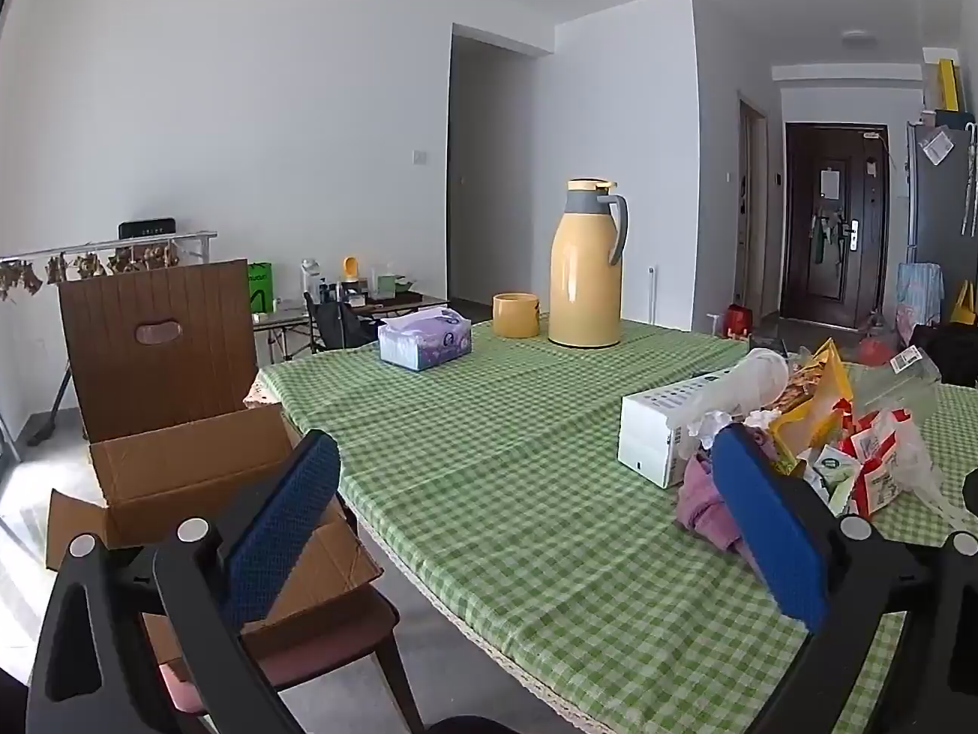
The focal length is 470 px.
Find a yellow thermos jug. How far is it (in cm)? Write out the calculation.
Pixel: (589, 242)
Endpoints: (550, 260), (621, 265)
Span in pixels = √((621 − 550)² + (265 − 260)²) = 71 px
Physical span ≈ 13.6 cm
Depth = focal length × physical span / span in pixels = 470 × 13.6 / 71 = 90.0 cm
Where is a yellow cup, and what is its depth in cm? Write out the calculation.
Pixel: (514, 310)
Endpoints: (493, 315), (538, 315)
Span in pixels = 538 − 493 = 45 px
Physical span ≈ 9.4 cm
Depth = focal length × physical span / span in pixels = 470 × 9.4 / 45 = 98.2 cm
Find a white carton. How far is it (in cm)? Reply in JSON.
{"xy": [656, 446], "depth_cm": 40.6}
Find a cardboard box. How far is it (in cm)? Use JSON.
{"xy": [164, 476], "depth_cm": 42.8}
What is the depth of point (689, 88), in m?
2.958
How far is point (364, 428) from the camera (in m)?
0.514
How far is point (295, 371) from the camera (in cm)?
67.9
